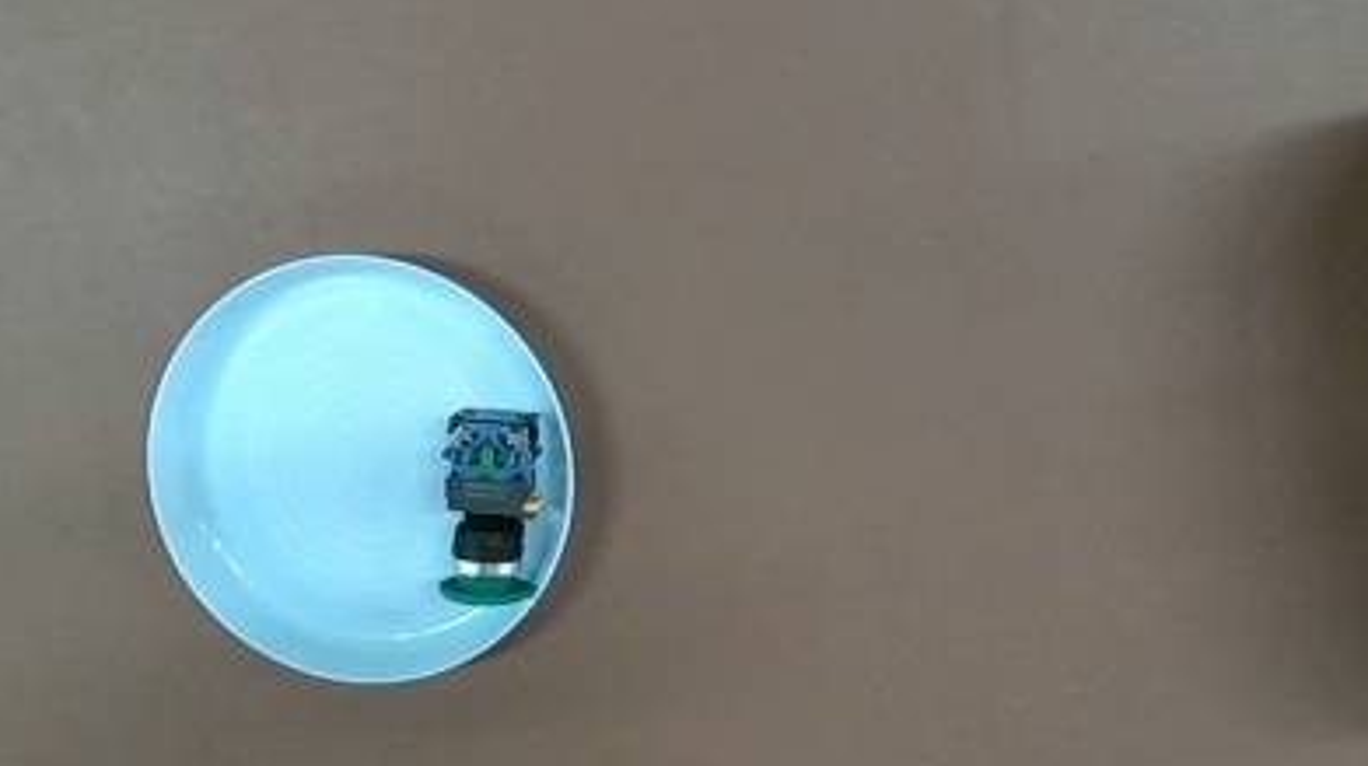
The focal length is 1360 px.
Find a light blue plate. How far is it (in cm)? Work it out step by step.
Location: (302, 400)
Edge pixels: (148, 468), (572, 468)
Apparent size = 572 − 148 = 424 px
True size ≈ 18.3 cm
Depth = focal length × true size / apparent size = 1360 × 18.3 / 424 = 58.7 cm
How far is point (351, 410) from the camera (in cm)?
58.3
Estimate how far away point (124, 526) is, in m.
0.602
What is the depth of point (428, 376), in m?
0.578
